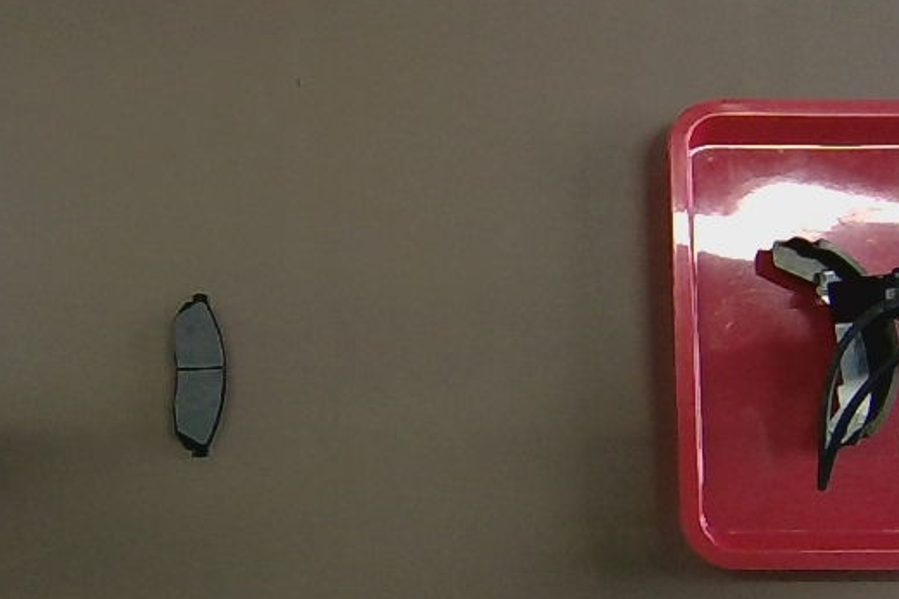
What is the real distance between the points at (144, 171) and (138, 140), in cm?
2.4
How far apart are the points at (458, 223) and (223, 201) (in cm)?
17.4
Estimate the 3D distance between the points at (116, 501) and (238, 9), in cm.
37.5
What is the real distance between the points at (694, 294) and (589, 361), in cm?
8.8
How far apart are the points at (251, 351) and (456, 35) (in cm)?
28.3
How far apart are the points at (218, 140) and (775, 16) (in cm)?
42.8
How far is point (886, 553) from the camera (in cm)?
81.6
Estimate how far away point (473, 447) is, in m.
0.850
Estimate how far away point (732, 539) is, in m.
0.822
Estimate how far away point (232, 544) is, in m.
0.841
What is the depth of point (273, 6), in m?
0.887
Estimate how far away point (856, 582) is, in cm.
83.7
